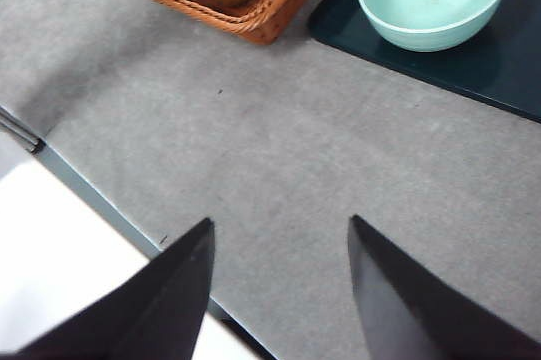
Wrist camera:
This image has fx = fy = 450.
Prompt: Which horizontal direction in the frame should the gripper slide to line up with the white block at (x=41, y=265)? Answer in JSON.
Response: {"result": "left"}

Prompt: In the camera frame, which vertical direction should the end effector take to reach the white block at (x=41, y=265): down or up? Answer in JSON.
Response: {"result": "down"}

